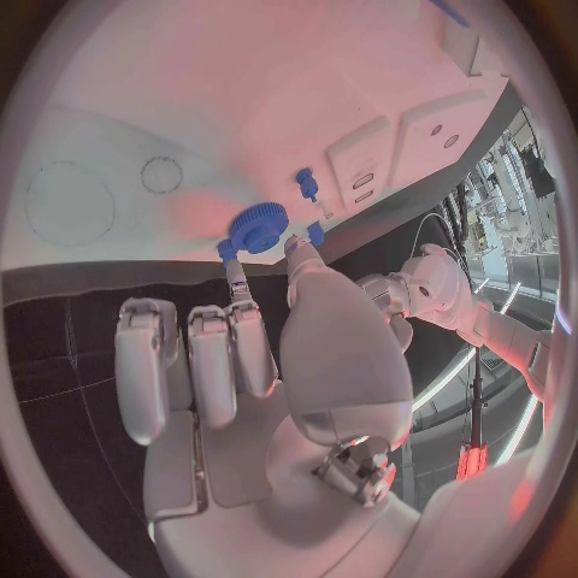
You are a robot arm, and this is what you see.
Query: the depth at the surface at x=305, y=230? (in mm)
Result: 239 mm
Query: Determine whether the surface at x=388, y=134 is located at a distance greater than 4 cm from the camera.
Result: yes
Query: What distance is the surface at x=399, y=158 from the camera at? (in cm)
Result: 11.9 cm
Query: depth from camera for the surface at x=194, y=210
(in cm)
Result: 10.6 cm
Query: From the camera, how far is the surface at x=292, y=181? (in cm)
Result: 12.5 cm
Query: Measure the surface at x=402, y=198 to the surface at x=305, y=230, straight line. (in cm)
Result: 20.7 cm
